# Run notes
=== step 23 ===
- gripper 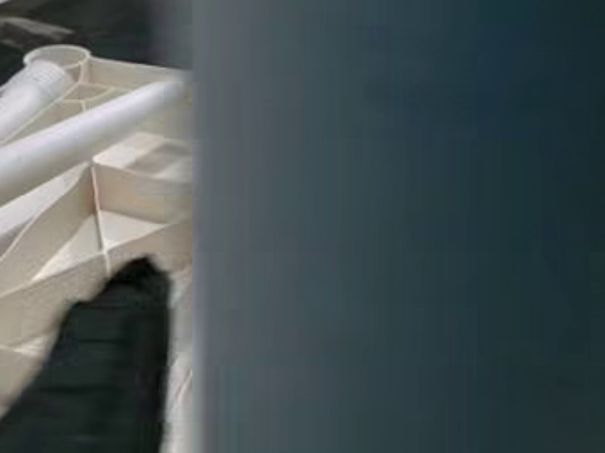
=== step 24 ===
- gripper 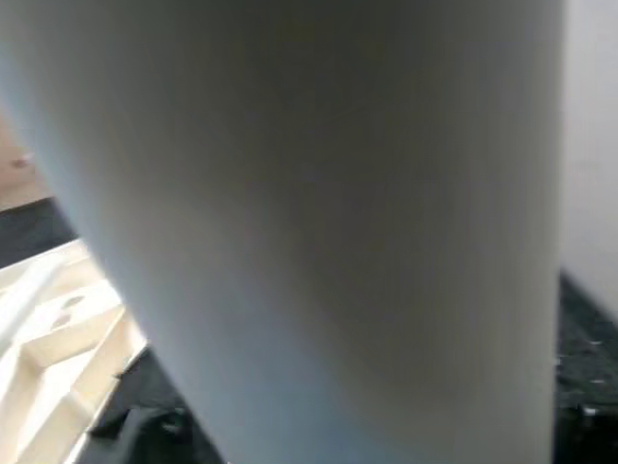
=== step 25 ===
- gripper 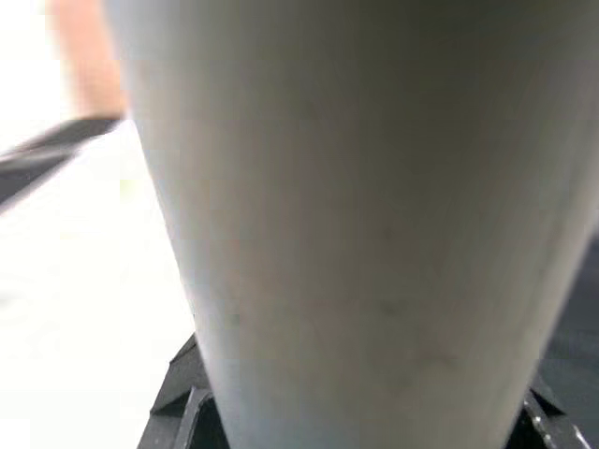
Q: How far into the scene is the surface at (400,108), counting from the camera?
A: I'd estimate 1.4 inches.
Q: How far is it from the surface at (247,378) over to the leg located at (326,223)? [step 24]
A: 1.0 inches
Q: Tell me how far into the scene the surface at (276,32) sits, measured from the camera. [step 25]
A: Close to 1.4 inches.
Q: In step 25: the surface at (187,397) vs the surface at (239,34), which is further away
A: The surface at (187,397) is farther.
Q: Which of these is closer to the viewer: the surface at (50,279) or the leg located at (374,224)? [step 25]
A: The leg located at (374,224) is the nearer one.
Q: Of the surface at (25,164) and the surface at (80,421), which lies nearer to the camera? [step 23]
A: The surface at (80,421) is the nearer one.
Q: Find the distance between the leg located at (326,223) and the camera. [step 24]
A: Maybe 1.8 inches.
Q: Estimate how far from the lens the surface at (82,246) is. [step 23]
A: That's 17.3 inches.
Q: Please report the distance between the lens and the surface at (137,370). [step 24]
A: About 2.9 inches.
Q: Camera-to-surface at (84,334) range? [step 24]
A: Depth: 16.4 inches.
